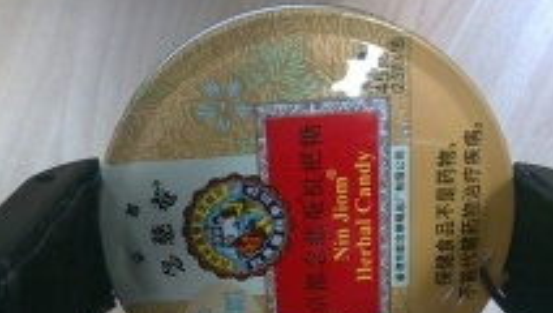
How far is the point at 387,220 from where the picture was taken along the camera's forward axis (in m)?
0.091

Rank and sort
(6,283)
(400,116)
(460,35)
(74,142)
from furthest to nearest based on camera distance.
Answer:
(74,142) → (460,35) → (400,116) → (6,283)

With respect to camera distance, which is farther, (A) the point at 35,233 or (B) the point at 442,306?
(B) the point at 442,306

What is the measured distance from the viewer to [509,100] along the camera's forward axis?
0.767ft

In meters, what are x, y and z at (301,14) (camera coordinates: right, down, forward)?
(0.004, -0.021, 0.085)

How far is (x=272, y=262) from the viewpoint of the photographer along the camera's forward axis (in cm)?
9.1

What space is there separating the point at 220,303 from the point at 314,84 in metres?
0.039

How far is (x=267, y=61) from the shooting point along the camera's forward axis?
0.086m

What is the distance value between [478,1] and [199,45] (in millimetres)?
177

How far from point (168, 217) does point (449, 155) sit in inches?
1.80

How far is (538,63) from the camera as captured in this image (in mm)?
231

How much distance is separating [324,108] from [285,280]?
0.029 meters

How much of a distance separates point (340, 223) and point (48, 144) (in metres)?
0.201

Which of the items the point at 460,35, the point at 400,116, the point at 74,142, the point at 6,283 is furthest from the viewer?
the point at 74,142

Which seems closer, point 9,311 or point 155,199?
point 9,311

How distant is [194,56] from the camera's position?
8.6 cm

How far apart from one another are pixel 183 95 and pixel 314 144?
2.1cm

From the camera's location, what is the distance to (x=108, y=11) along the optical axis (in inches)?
9.64

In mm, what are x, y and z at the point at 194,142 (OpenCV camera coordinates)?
(-13, -2, 88)

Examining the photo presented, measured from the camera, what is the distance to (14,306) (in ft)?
0.211

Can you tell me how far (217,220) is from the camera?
90 mm

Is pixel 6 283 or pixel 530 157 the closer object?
pixel 6 283

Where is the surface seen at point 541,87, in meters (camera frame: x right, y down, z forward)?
(0.105, -0.027, 0.232)
